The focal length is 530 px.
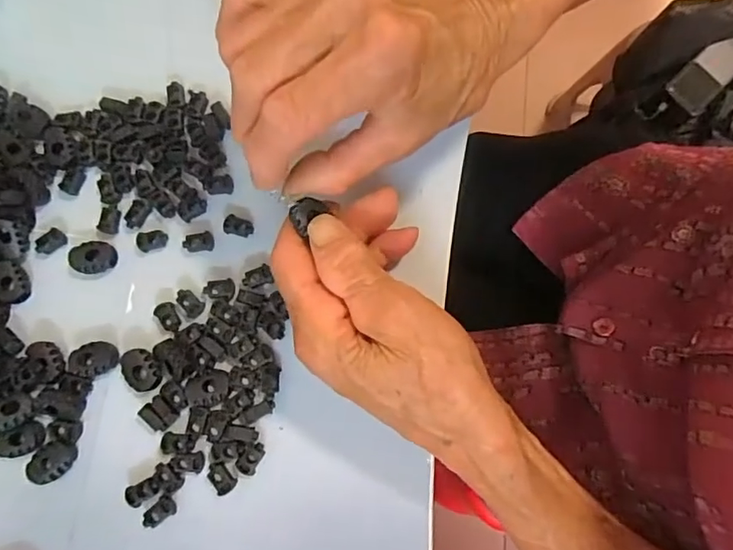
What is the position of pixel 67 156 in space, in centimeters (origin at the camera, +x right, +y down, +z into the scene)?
(-16.0, -6.4, 28.7)

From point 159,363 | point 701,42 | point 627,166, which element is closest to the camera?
point 159,363

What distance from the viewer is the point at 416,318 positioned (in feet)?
0.67

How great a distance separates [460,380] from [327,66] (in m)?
0.12

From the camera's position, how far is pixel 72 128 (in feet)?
0.95

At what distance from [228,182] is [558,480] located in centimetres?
21.7

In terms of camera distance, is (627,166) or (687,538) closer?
(687,538)

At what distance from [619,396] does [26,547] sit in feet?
1.06

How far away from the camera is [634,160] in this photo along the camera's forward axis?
0.41 m

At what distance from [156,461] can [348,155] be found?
173mm

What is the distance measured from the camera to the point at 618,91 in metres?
0.70

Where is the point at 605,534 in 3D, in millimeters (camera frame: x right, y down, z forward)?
(107, 117, 241)

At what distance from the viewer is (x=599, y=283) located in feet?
1.10

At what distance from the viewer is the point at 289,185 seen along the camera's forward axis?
0.744ft

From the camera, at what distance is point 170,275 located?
0.920ft

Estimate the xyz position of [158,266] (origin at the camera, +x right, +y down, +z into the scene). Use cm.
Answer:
(-10.9, -0.4, 28.1)

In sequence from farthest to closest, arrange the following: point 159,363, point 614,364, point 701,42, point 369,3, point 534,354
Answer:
1. point 701,42
2. point 534,354
3. point 614,364
4. point 159,363
5. point 369,3

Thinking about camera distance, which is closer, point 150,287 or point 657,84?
point 150,287

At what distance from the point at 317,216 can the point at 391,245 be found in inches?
1.86

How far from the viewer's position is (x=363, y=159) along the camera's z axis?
0.23 meters

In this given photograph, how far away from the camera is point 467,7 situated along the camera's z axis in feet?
0.70

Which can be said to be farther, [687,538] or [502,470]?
[687,538]

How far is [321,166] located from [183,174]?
100 millimetres
